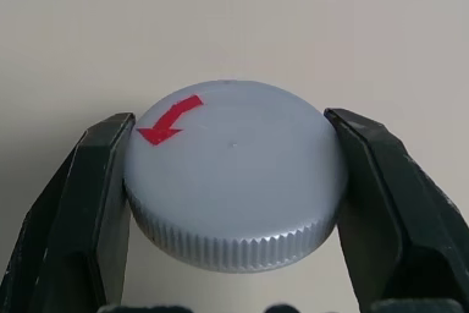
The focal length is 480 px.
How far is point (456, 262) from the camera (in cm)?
7.3
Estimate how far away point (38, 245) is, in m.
0.080
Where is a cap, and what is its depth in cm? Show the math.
Location: (235, 171)
Edges: (125, 177), (346, 177)
Size in pixels = 346 - 125 = 221 px
Physical size ≈ 4.7 cm
Depth = focal length × physical size / size in pixels = 480 × 4.7 / 221 = 10.2 cm
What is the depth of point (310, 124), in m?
0.113
